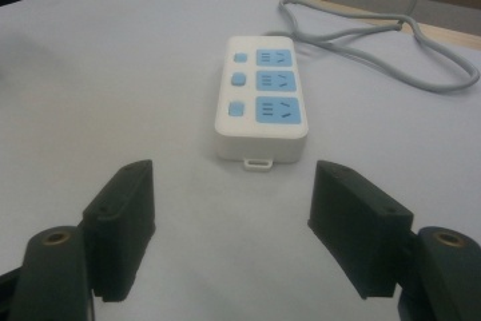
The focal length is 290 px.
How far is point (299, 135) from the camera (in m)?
0.212
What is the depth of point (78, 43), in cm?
39.8
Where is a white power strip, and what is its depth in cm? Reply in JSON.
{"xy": [261, 123], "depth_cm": 22.1}
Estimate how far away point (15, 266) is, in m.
0.184
